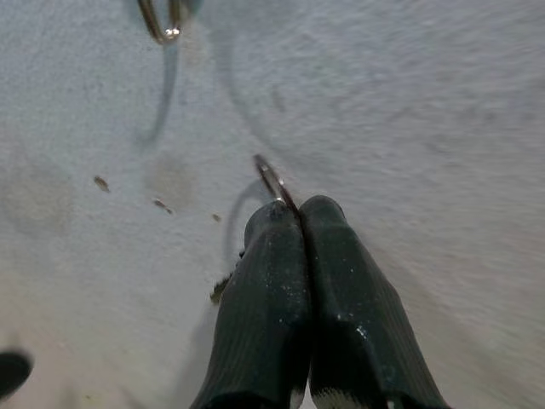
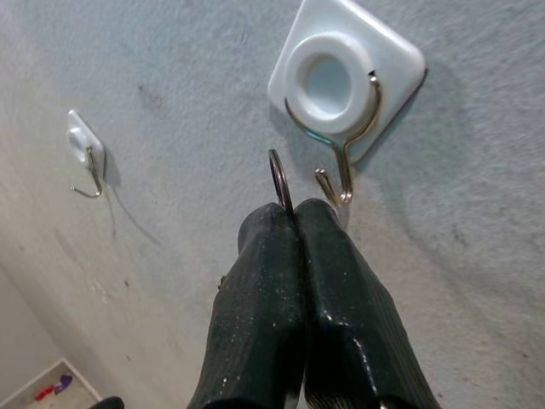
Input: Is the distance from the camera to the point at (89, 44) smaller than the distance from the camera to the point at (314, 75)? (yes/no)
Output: No.
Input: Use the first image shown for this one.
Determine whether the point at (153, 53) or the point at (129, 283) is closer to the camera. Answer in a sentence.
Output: The point at (153, 53) is nearer the lens.
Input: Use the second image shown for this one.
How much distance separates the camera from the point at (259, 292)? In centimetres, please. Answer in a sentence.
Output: The camera is 6.0 cm from the point at (259, 292).
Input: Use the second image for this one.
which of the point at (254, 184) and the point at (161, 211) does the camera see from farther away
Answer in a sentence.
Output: The point at (161, 211) is further.
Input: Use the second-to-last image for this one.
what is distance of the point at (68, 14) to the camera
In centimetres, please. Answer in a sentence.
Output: It's roughly 11.8 cm from the lens.
